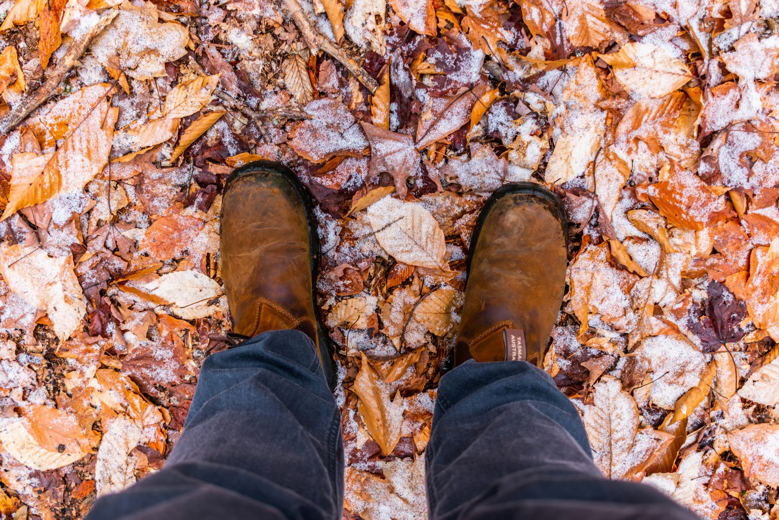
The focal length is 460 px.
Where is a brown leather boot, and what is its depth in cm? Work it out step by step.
Pixel: (271, 254)
Edges: (252, 162), (330, 385)
Size in the image = √((330 − 252)² + (385 − 162)²) = 236 px
Physical size ≈ 24.0 cm
Distance from the camera = focal length × physical size ÷ size in the image = 460 × 24.0 ÷ 236 = 46.8 cm
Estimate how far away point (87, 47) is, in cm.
44.8
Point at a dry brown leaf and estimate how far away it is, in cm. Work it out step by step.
Pixel: (611, 425)
Edges: (609, 477), (611, 376)
Size in the image = √((611 − 609)² + (477 − 376)²) = 101 px
Physical size ≈ 10.5 cm
Distance from the camera = focal length × physical size ÷ size in the image = 460 × 10.5 ÷ 101 = 47.8 cm
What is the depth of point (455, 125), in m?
0.453
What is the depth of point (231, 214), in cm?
46.6
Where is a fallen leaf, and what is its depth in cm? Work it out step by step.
Pixel: (378, 407)
Edges: (360, 352), (392, 449)
Size in the image = √((392 − 360)² + (449 − 352)²) = 102 px
Physical size ≈ 10.7 cm
Distance from the camera = focal length × physical size ÷ size in the image = 460 × 10.7 ÷ 102 = 48.3 cm
